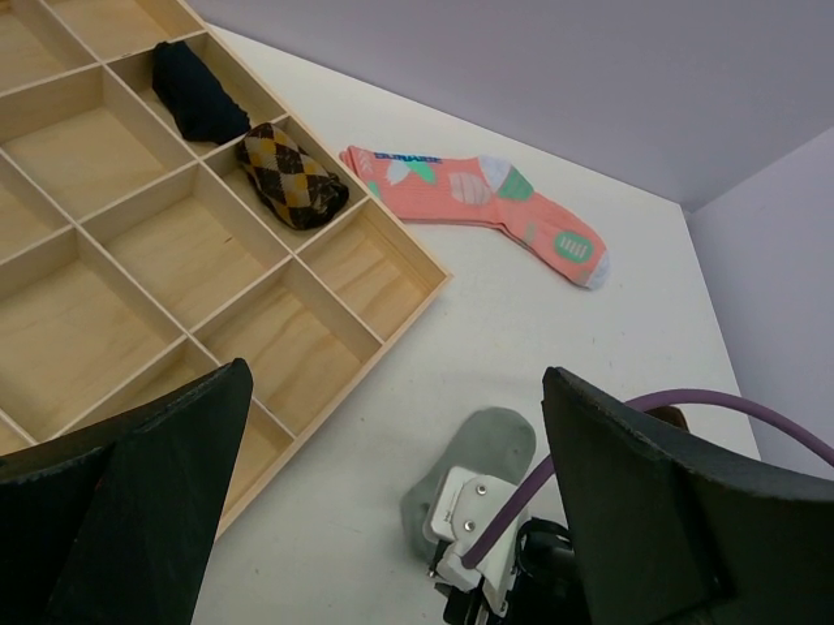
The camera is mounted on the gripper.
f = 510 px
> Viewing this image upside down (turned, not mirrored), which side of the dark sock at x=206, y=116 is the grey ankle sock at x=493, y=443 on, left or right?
Left.
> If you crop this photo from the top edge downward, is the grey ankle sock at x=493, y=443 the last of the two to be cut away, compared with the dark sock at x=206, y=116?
Yes.
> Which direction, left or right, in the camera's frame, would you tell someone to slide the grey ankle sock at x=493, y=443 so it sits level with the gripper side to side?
Left.
